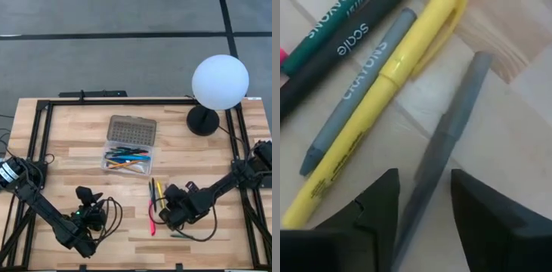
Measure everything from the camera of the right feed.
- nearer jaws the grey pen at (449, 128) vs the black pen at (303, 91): The grey pen
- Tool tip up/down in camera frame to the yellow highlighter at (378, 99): Up
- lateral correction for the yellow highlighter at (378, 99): Left
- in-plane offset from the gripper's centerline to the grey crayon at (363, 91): Left by 2.6 cm, up by 3.9 cm
